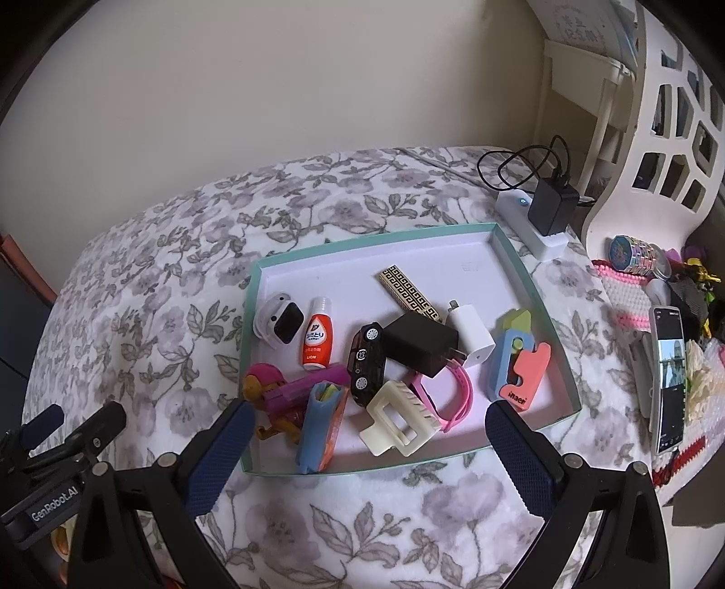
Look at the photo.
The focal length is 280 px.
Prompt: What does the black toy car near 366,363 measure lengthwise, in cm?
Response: 7 centimetres, roughly.

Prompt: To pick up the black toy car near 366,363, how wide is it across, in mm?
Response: 31 millimetres wide.

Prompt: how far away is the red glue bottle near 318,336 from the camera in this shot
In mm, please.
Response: Approximately 254 millimetres.

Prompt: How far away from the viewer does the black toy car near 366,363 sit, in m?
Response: Roughly 0.22 metres from the viewpoint.

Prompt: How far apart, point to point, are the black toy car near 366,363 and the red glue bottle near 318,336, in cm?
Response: 6 centimetres or so.

